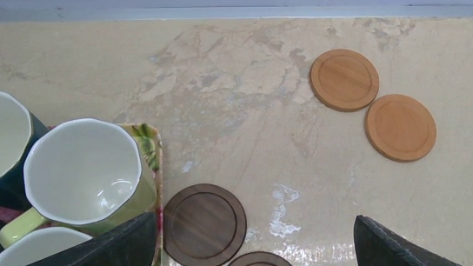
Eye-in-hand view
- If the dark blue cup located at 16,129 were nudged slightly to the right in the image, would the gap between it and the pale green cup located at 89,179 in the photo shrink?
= yes
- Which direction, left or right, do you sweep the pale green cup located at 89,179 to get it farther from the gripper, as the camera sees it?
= left
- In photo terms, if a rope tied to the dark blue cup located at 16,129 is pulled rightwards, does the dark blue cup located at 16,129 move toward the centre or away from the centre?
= toward the centre
